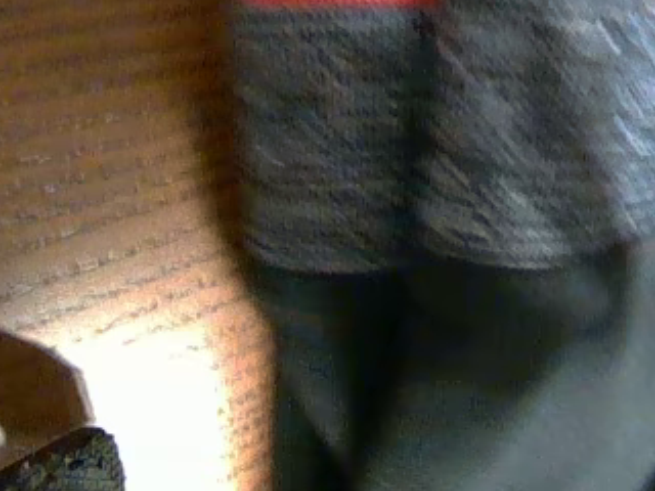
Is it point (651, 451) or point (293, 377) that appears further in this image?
point (651, 451)

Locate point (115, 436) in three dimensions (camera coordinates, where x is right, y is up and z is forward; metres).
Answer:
(-0.033, -0.030, 0.113)

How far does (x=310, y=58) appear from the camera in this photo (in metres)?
0.10

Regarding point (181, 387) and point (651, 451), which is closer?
point (181, 387)

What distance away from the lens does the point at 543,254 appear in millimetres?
118

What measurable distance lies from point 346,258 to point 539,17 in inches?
2.02

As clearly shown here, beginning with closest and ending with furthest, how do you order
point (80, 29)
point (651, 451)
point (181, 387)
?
1. point (80, 29)
2. point (181, 387)
3. point (651, 451)

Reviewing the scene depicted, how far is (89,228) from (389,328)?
0.05m

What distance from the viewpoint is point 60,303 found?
0.10 metres

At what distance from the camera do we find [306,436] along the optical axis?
0.13 metres

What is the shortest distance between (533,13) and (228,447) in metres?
0.09

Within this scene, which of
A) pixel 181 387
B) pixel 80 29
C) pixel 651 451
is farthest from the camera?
pixel 651 451

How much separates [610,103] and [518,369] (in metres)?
0.05

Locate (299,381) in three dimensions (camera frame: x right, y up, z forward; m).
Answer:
(-0.005, -0.025, 0.126)

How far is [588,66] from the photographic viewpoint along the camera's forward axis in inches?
4.12

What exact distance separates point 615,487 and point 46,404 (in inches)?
4.76

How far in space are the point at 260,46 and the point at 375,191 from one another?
0.03 meters

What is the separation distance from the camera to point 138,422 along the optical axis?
11.4 centimetres

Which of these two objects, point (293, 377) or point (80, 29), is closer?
point (80, 29)

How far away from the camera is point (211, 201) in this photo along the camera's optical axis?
0.11m

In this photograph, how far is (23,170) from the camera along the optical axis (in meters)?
0.10

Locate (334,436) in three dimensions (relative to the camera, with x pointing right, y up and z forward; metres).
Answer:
(0.002, -0.036, 0.129)

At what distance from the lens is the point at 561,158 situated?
0.11m
